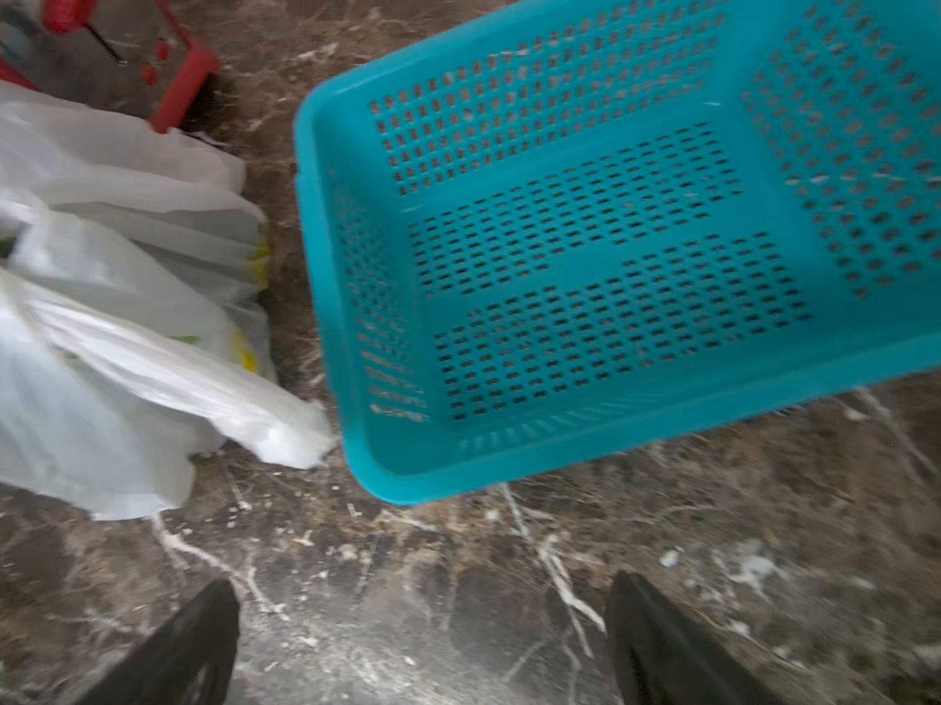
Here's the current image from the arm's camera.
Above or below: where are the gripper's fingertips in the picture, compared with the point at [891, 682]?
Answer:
The gripper's fingertips appear above the point at [891, 682] in the picture.
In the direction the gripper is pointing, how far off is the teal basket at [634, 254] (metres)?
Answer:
0.253 m more.
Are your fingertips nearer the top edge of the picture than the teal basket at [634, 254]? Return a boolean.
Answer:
False.
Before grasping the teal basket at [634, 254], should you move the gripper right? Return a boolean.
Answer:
true
